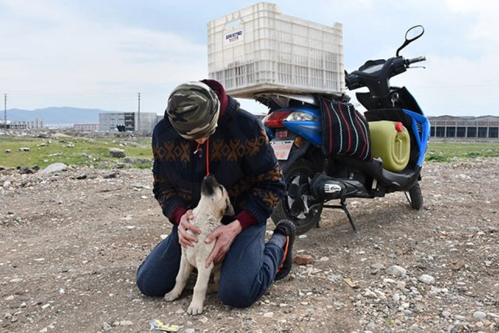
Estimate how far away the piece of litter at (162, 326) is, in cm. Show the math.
Opposite edges: (149, 323), (180, 327)
Physical size ≈ 15.6 cm
Size in the image = √((180 − 149)² + (327 − 323)²) = 31 px
Focal length ≈ 500 px
Distance = focal length × physical size / size in the image = 500 × 15.6 / 31 = 251.6 cm
